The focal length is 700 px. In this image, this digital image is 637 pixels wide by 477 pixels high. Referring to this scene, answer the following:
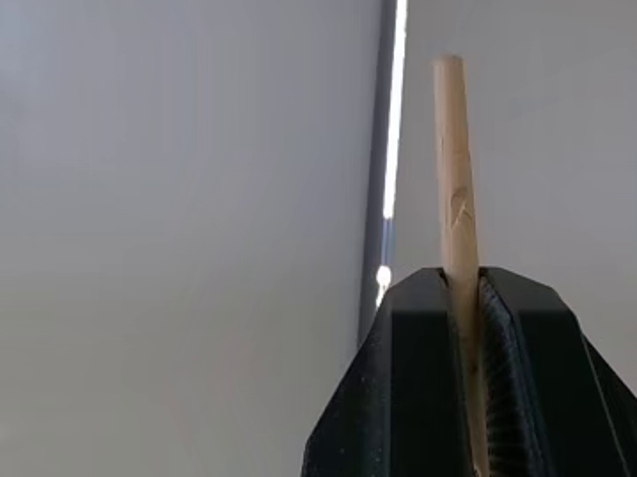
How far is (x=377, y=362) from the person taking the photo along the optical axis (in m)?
0.073

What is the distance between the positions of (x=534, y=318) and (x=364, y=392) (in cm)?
2.0

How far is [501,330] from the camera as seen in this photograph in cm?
7.7

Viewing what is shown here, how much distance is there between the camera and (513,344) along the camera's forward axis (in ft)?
0.237

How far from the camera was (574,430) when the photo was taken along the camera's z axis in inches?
2.48

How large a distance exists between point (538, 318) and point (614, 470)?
1.9 centimetres

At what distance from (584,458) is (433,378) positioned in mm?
16

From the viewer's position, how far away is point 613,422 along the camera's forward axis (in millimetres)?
66

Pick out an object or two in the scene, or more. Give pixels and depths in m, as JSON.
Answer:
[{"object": "single wooden chopstick", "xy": [453, 190], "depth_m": 0.097}]

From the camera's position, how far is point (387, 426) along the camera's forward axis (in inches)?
2.56

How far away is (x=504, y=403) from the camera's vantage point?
7.2 cm

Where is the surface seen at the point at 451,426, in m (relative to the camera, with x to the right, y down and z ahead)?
(0.012, 0.017, 0.064)

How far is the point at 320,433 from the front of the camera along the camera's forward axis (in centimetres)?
6.9

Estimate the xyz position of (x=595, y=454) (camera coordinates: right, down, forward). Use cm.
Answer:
(2.5, 2.0, 6.1)
